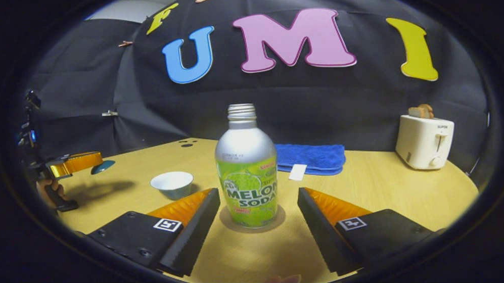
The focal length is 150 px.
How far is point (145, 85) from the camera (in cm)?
54.2
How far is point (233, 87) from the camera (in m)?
0.49
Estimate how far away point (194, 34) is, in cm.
40.7
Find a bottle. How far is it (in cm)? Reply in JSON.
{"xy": [246, 153], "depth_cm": 13.1}
